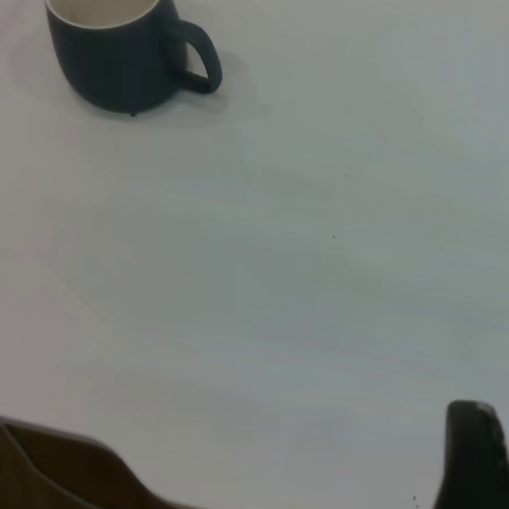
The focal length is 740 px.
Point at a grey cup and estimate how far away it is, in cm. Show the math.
Position in the image: (113, 55)
Endpoints: (56, 51), (178, 15)
Span in the image = sqrt((178 - 56)^2 + (51 - 15)^2) = 127 px
Real span: about 9.1 cm
Depth = focal length * real span / span in the image = 740 * 9.1 / 127 = 53.0 cm
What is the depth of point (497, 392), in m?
0.477
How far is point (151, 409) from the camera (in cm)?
46.7
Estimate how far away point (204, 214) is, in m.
0.538
